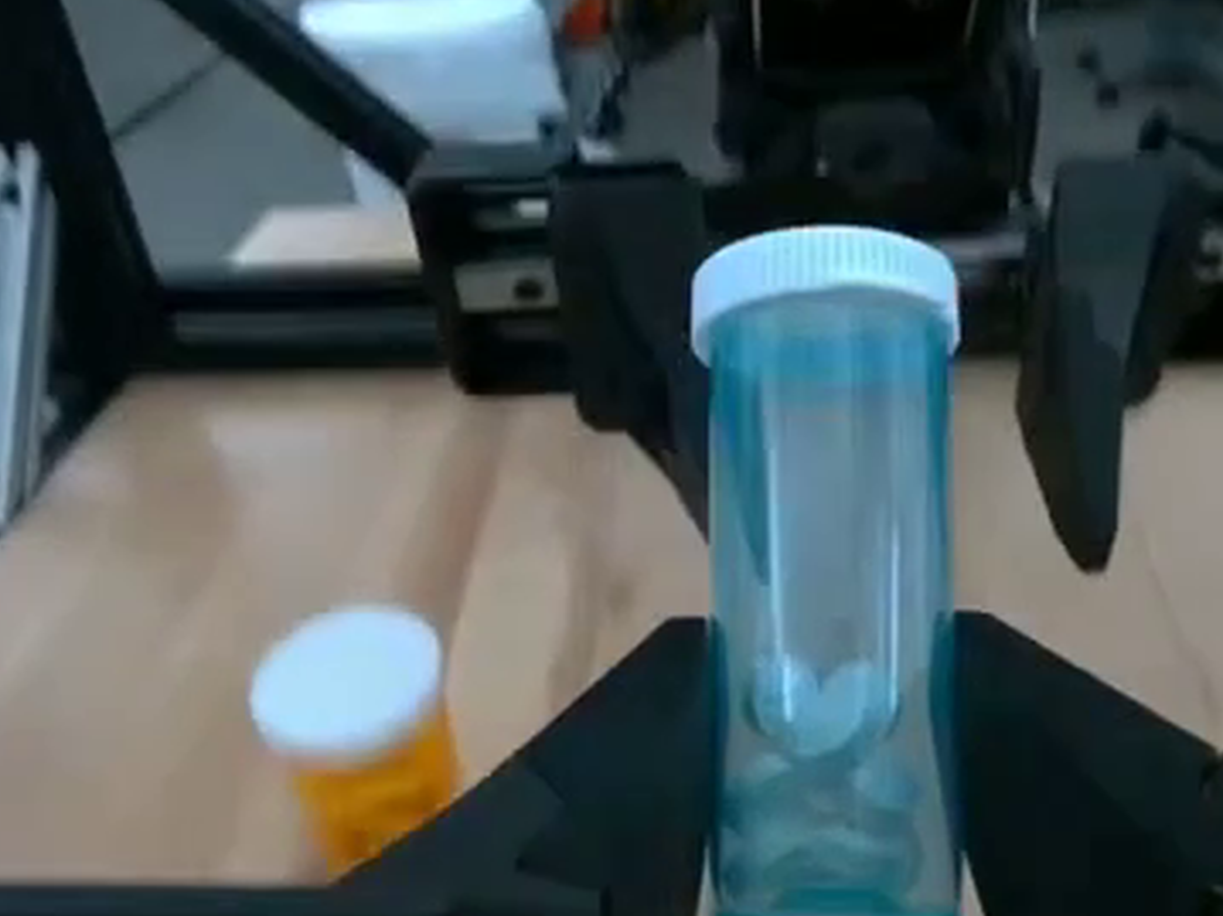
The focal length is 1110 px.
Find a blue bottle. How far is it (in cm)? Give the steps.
Position in the image: (826, 304)
Opposite edges: (718, 589), (950, 588)
Apparent span = √((950 - 718)² + (589 - 588)²) = 232 px
Physical span ≈ 2.0 cm
Distance = focal length × physical span / apparent span = 1110 × 2.0 / 232 = 9.6 cm
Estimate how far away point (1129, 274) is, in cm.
19.6
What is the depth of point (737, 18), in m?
0.211
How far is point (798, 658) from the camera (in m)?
0.094
